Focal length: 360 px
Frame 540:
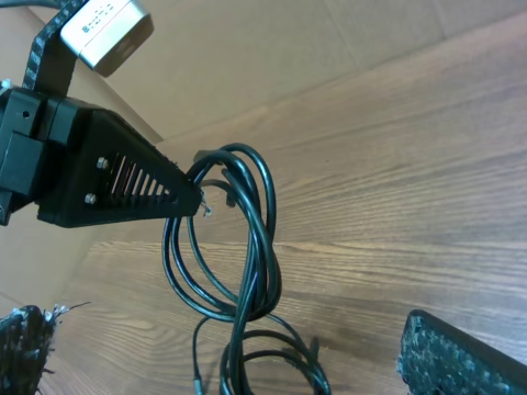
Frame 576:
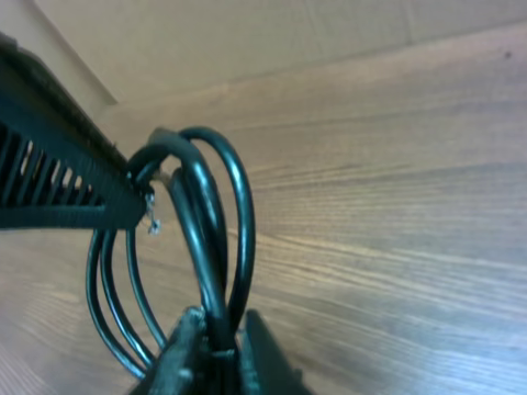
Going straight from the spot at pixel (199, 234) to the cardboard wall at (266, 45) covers 665mm.
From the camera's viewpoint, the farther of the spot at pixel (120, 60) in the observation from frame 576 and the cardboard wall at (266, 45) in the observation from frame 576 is the spot at pixel (120, 60) in the observation from frame 576.
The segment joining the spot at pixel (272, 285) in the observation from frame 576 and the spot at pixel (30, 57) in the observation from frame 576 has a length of 352mm.
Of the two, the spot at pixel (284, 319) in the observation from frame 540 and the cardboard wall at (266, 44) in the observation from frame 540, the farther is the cardboard wall at (266, 44) in the observation from frame 540.
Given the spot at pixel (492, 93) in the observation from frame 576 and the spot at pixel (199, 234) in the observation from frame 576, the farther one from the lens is the spot at pixel (492, 93) in the observation from frame 576.
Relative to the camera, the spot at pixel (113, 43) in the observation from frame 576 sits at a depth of 837mm.
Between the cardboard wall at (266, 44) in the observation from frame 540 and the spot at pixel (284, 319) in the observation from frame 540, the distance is 527mm.
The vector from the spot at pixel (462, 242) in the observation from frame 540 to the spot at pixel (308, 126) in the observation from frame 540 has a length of 367mm.
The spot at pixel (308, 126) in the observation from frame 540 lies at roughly 681mm from the camera.
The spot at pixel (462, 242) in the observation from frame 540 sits 385mm from the camera.
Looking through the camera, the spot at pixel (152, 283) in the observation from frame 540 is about 683mm away.
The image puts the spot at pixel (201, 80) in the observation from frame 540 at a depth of 851mm.
